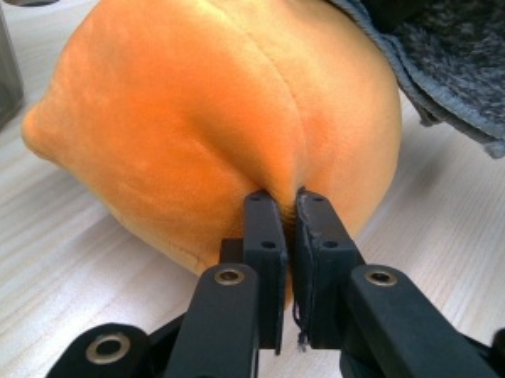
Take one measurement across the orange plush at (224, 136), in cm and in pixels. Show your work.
True size ≈ 14.9 cm
Edge pixels: (24, 136), (399, 136)
Size in pixels = 399 - 24 = 375 px
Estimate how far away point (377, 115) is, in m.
0.132
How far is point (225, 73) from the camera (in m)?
0.090
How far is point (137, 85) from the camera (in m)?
0.098
